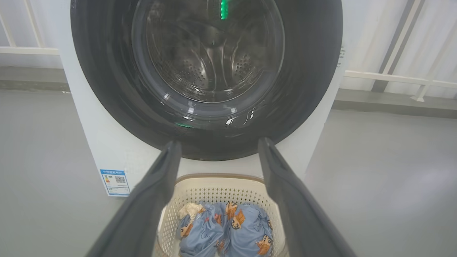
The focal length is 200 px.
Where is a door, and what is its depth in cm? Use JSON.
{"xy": [312, 70], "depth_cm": 37.3}
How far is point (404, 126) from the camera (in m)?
1.217
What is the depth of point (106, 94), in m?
0.393
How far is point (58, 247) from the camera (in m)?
0.482
